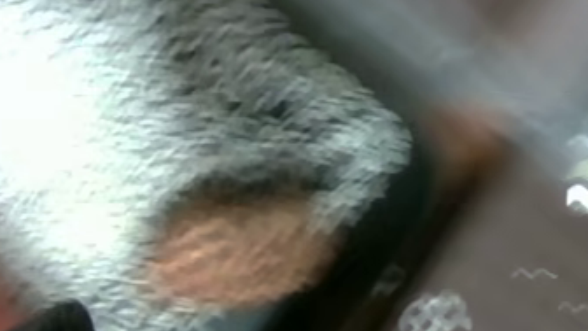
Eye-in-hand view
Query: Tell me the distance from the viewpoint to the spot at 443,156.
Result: Around 234 mm
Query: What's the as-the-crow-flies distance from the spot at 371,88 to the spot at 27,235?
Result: Around 132 mm
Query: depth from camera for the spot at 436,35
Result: Around 223 mm
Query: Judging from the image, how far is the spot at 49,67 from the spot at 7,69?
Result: Around 12 mm
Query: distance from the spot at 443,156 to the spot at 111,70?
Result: Around 132 mm
